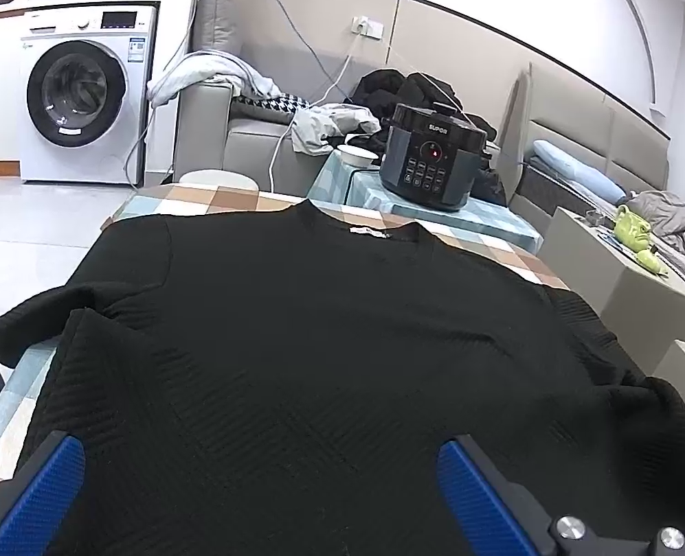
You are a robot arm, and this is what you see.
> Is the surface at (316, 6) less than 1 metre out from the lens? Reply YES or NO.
NO.
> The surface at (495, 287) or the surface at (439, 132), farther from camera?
The surface at (439, 132).
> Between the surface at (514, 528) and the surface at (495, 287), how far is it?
Roughly 0.71 metres.
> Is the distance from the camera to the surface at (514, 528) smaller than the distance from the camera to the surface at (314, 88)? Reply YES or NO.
YES.
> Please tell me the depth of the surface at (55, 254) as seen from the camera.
Roughly 1.66 metres.
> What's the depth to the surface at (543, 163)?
Roughly 3.29 metres.
